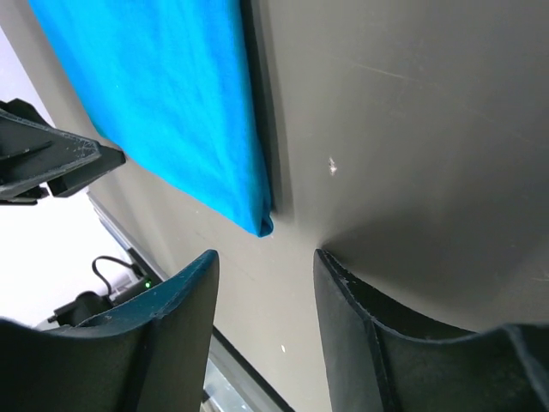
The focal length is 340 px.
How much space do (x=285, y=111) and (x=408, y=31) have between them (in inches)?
2.04

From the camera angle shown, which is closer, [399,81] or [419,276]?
[399,81]

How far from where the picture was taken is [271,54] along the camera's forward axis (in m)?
0.111

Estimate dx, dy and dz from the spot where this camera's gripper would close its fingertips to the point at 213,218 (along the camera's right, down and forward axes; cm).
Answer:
(-3.8, -1.4, 7.8)

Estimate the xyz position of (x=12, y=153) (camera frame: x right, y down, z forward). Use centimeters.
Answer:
(-20.0, -4.3, 25.4)

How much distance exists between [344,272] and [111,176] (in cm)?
38.9

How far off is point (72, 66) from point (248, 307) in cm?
22.8

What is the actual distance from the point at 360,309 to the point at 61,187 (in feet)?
1.056

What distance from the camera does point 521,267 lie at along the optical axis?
8.3 cm

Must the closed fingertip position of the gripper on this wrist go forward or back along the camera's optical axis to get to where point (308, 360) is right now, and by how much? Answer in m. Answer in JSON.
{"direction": "forward", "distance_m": 0.079}

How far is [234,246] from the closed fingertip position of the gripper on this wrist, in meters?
0.079

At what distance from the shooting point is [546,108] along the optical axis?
0.209 ft

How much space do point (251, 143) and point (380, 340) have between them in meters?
0.087

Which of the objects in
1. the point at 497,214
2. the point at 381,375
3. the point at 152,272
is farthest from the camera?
the point at 152,272

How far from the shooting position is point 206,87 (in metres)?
0.126

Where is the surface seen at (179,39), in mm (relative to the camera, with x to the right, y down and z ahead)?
(-36, -64, 126)

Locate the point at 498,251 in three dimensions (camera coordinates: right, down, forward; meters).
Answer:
(0.057, 0.011, 0.085)

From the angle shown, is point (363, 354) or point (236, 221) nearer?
point (363, 354)

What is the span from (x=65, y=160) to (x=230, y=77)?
0.212 m

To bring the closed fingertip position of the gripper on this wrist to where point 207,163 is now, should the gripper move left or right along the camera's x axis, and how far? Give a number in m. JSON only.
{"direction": "left", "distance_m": 0.029}

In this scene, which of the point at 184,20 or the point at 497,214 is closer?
the point at 497,214

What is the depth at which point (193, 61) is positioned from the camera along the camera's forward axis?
0.414 ft

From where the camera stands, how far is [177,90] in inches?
5.85

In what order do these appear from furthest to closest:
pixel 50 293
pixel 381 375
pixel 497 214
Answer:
pixel 50 293, pixel 497 214, pixel 381 375

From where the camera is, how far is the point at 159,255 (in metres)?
0.439

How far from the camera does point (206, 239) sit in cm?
26.0

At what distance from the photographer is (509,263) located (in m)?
0.085
